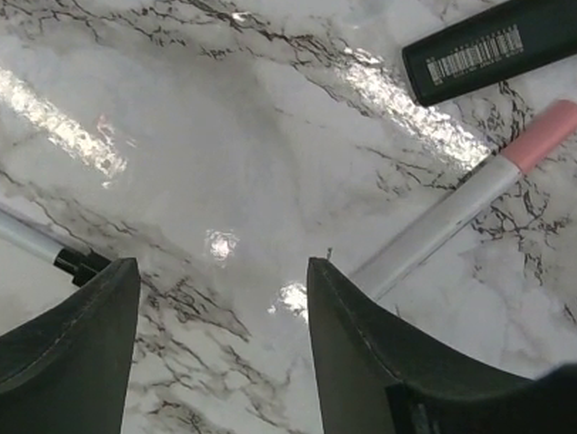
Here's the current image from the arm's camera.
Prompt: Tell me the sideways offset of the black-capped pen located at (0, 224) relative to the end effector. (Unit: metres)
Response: From here, 0.097 m to the left.

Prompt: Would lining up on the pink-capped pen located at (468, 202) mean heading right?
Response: yes

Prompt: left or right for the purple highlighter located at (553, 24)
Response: Hmm, right.

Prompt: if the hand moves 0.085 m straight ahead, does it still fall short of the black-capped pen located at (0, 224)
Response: no

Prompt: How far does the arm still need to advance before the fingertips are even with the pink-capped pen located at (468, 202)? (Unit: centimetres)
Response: Around 5.8 cm forward.

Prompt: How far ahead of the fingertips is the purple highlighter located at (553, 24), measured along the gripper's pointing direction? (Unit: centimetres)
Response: 8.8 cm along the approach axis.

